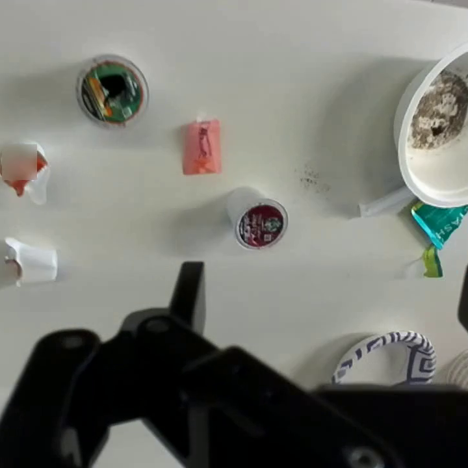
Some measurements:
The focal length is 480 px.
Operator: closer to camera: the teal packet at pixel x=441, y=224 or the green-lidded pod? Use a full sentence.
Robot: Between the green-lidded pod and the teal packet at pixel x=441, y=224, the nearer to the camera turns out to be the green-lidded pod.
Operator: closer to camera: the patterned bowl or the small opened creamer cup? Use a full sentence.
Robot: Between the small opened creamer cup and the patterned bowl, the nearer to the camera turns out to be the small opened creamer cup.
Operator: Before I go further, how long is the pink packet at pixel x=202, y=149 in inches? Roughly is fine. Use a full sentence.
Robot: Lengthwise, the pink packet at pixel x=202, y=149 comes in at around 2 inches.
